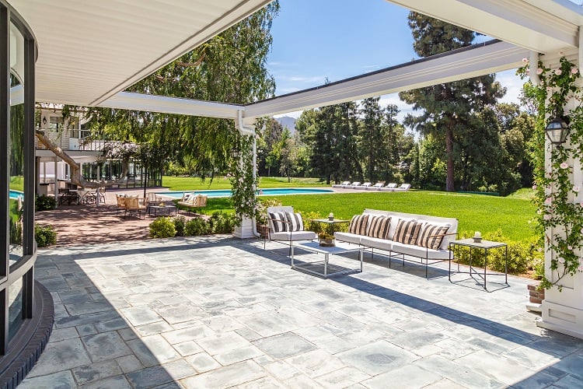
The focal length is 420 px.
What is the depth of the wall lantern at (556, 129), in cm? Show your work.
Endpoints: (556, 117), (556, 145)
Actual size ≈ 27.8 cm
Apparent size = 145 − 117 = 28 px
Distance = focal length × actual size ÷ apparent size = 420 × 27.8 ÷ 28 = 417.0 cm
